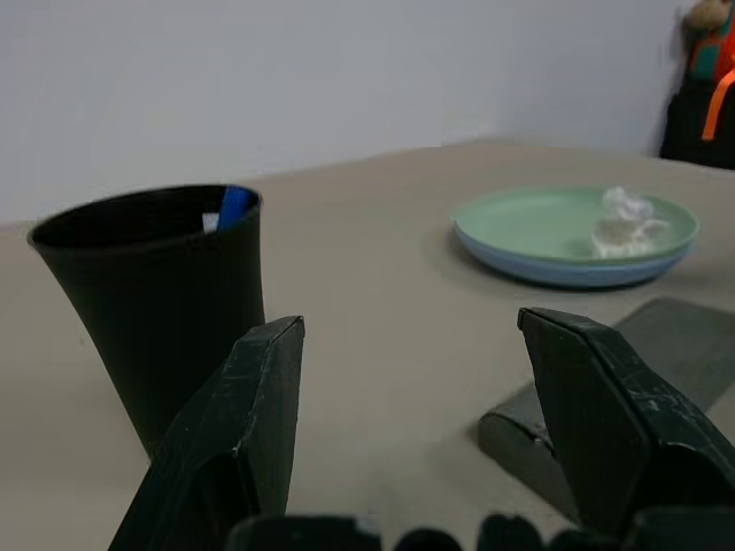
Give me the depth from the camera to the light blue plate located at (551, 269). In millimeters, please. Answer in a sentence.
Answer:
From the lens, the light blue plate located at (551, 269) is about 320 millimeters away.
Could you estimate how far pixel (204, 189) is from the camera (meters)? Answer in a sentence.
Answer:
The distance from the camera to pixel (204, 189) is 0.206 meters.
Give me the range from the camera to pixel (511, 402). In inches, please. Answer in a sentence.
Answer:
Pixel (511, 402) has a depth from the camera of 7.5 inches.
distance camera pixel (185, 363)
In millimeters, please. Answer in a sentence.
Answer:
The camera is separated from pixel (185, 363) by 167 millimeters.
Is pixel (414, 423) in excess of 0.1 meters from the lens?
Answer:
Yep.
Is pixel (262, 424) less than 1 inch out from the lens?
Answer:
Nope.
